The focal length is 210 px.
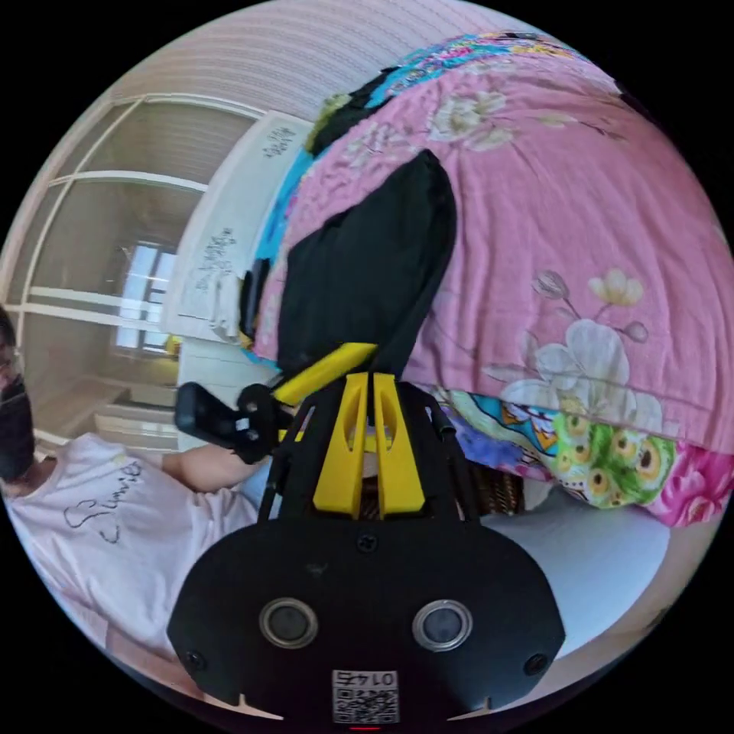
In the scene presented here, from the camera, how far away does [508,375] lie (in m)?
0.159

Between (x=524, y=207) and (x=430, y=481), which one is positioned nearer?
(x=430, y=481)

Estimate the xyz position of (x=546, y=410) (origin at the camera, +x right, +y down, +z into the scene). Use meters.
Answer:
(0.146, 0.029, 0.140)

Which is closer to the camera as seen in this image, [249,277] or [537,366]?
[537,366]

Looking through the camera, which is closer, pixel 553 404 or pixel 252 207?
pixel 553 404

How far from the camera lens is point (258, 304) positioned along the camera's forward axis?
78.5 centimetres

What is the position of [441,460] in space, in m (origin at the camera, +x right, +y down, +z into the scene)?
(0.026, 0.030, 0.070)

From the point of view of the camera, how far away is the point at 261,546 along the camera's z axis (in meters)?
0.041

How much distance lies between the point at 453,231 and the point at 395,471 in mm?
227

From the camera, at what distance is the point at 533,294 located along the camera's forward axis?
0.138 m

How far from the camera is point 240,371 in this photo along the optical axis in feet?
4.449

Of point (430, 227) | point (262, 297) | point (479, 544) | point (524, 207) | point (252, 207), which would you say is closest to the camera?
point (479, 544)

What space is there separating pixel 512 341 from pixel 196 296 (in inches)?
58.08

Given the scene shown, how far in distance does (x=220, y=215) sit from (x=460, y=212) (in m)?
1.521

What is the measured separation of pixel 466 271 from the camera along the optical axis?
18.1 cm

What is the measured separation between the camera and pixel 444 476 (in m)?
0.065

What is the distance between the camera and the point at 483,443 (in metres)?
0.199

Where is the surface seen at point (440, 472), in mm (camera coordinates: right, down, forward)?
(25, 33, 66)

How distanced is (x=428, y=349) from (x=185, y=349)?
4.898 ft

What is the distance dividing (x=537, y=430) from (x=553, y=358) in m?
0.062

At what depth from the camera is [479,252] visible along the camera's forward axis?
17.2 centimetres

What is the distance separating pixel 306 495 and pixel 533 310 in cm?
19.4

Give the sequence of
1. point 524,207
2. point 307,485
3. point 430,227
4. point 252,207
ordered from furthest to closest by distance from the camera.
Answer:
point 252,207 > point 430,227 > point 524,207 > point 307,485
